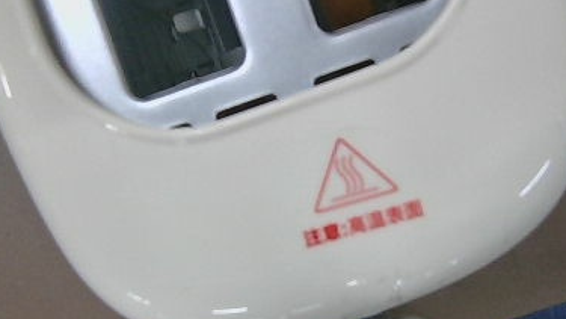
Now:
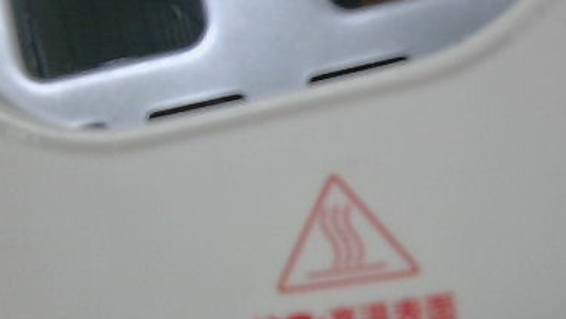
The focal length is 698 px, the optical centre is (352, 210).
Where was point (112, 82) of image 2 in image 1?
[189, 96]
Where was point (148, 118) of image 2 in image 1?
[216, 116]
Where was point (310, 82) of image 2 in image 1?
[315, 82]
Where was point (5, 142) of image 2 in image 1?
[129, 142]
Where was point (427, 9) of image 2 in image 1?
[383, 28]
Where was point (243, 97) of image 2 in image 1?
[275, 96]
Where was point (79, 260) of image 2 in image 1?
[186, 210]
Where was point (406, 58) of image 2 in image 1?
[373, 61]
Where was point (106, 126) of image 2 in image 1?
[191, 125]
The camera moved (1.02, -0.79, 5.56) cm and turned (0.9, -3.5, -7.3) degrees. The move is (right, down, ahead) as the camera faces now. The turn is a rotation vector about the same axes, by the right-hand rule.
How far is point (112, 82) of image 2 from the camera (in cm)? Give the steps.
In image 1: (189, 96)
Lens distortion: small
Without the rotation = (189, 96) rotated by (-0.9, 3.5, 7.3) degrees = (248, 92)
Disparity in x = 248 - 112 = 136 px
Pixels from centre = 248 - 352 = -104 px
Depth = (focal length × move right - pixels from centre × move ahead) / disparity = (698 × 1.02 - (-104) × 5.56) / 136 = (711.96 - (-578.24)) / 136 = 1290.2 / 136 = 9.5 cm
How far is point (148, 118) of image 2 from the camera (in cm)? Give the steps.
In image 1: (216, 116)
Lens distortion: small
Without the rotation = (216, 116) rotated by (-0.9, 3.5, 7.3) degrees = (272, 114)
Disparity in x = 272 - 148 = 124 px
Pixels from centre = 272 - 352 = -80 px
Depth = (focal length × move right - pixels from centre × move ahead) / disparity = (698 × 1.02 - (-80) × 5.56) / 124 = (711.96 - (-444.8)) / 124 = 1156.76 / 124 = 9.3 cm
